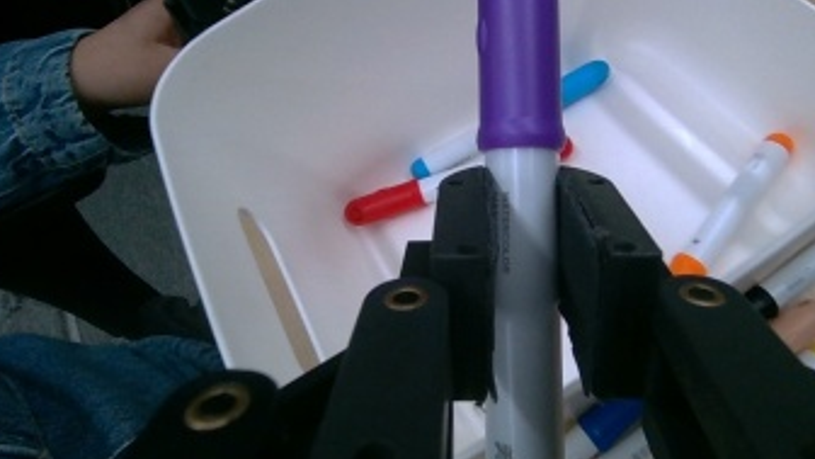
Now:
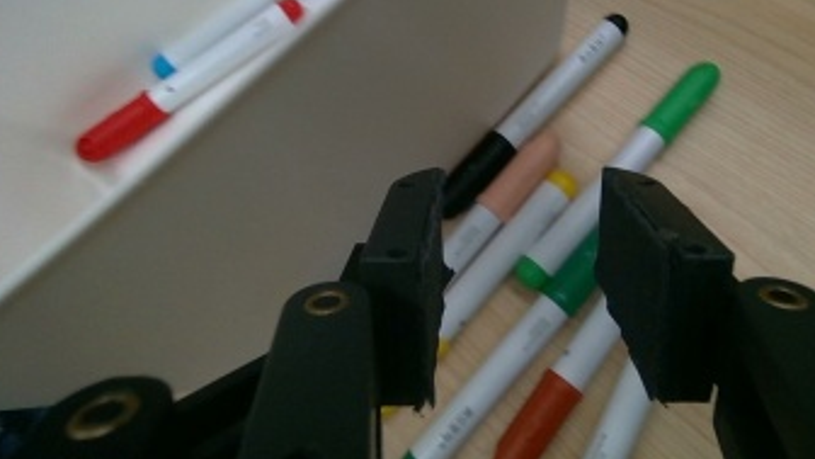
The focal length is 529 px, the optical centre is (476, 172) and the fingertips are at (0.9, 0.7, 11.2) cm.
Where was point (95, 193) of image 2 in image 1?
[355, 251]
